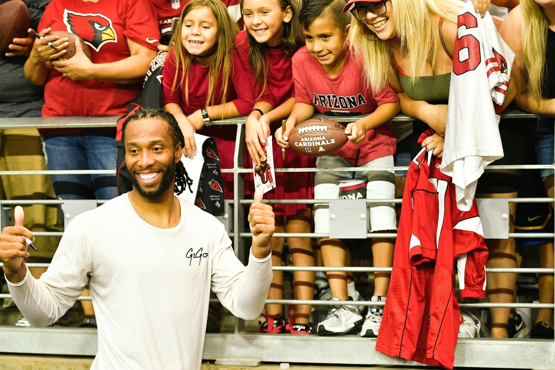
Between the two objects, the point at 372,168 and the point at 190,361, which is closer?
the point at 190,361

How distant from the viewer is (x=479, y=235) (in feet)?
17.7

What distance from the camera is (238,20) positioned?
7.30 m

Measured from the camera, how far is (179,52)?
21.0ft

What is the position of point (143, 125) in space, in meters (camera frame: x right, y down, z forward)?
(-0.60, -0.27, 4.85)

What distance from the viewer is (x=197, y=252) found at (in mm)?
4935

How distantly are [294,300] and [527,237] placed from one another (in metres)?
1.31

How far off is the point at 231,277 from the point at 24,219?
2.51 m

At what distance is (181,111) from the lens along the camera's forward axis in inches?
252

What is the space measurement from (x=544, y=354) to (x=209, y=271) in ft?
5.91

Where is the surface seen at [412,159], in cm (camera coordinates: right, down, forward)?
(73, -14, 589)

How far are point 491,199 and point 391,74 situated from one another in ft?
2.75

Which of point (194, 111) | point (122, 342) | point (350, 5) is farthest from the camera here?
point (194, 111)

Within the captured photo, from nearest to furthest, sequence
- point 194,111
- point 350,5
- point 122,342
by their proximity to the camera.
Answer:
point 122,342 < point 350,5 < point 194,111

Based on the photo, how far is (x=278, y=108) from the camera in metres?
6.24

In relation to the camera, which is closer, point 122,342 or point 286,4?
point 122,342

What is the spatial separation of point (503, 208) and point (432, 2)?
111cm

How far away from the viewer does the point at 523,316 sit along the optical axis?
6.34 metres

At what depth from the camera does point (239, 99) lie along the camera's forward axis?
6392 millimetres

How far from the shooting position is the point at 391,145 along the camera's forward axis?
619cm

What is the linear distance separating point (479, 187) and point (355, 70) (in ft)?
3.03

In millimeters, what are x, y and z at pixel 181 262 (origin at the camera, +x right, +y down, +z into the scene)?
(-424, 343, 4807)

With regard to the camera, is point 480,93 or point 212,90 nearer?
point 480,93
